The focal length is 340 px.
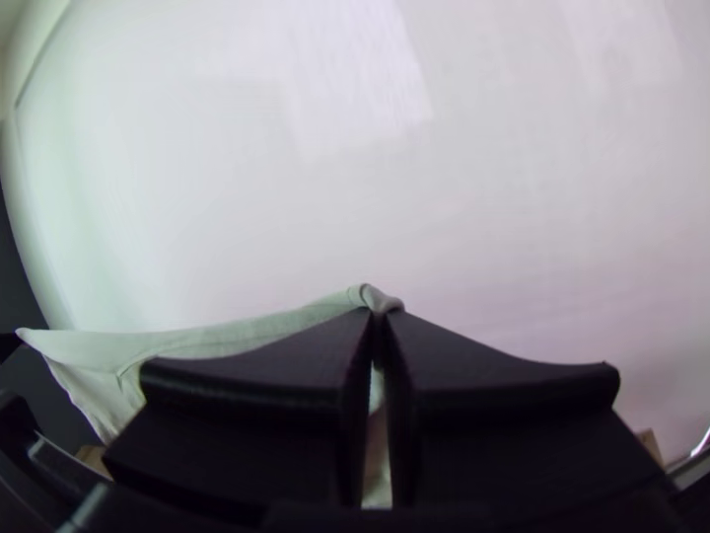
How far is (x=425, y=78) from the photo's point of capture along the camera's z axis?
334mm

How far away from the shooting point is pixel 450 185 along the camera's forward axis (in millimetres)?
374

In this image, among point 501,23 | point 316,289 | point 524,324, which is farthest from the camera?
point 316,289

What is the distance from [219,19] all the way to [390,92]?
289 millimetres

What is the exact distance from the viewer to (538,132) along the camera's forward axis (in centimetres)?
32.0

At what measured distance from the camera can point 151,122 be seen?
1.521ft

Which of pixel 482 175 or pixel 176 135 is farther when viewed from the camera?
pixel 176 135

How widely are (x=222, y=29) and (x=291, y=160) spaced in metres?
0.232

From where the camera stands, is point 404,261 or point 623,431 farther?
point 404,261

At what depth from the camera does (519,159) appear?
339 millimetres

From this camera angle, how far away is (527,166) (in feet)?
1.114

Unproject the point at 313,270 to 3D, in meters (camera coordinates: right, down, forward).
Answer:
(-0.058, 0.007, 0.473)

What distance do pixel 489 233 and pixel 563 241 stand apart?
0.321 ft

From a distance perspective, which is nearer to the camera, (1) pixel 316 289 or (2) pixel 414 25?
(2) pixel 414 25

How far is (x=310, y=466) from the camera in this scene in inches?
1.39

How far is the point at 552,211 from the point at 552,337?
0.600 feet

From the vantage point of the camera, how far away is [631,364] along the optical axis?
39.2 cm

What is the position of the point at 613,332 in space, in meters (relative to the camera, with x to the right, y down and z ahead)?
(0.371, 0.110, 0.382)

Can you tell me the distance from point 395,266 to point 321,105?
0.224 m

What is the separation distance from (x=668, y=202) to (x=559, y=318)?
22.2cm

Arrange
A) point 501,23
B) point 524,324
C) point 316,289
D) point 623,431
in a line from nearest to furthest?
point 623,431
point 501,23
point 524,324
point 316,289

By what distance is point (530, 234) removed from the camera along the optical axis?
36.9 centimetres

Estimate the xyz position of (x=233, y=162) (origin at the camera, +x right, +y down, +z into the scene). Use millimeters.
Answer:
(-175, -143, 444)
